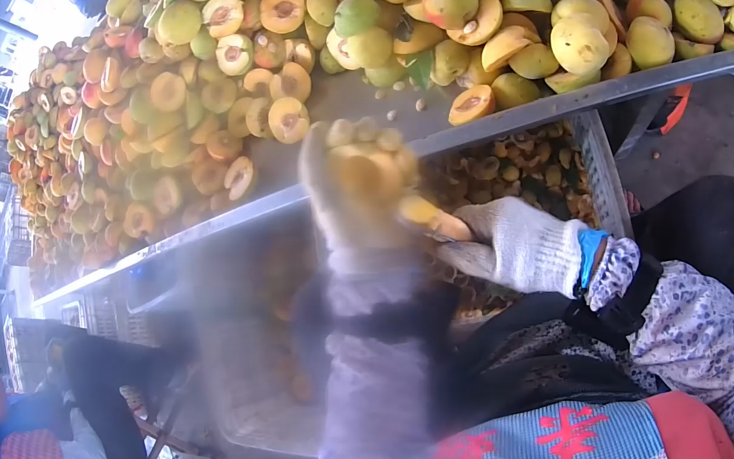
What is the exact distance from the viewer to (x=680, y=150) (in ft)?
1.683

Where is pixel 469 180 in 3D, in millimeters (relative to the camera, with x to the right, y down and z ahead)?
(176, -84, 624)

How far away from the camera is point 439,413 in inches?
11.31

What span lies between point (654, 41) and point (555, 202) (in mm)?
367

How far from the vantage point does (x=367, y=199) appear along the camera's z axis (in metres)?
0.303

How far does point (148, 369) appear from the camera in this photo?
1339mm

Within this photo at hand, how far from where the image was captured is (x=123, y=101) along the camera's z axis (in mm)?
543

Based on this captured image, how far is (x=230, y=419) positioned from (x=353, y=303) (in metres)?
0.644

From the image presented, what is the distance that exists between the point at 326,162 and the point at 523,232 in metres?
0.166

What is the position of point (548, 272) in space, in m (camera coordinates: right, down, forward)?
(0.136, 0.034, 0.257)

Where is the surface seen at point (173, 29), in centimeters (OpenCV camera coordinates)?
(-26.4, -25.5, 39.2)

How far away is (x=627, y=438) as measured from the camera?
162mm

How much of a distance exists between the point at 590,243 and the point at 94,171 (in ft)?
2.715

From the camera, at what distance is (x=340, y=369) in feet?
0.996

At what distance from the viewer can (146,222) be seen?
0.556 m

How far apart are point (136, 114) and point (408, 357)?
0.529 m

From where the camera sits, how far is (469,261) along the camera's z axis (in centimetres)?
28.9
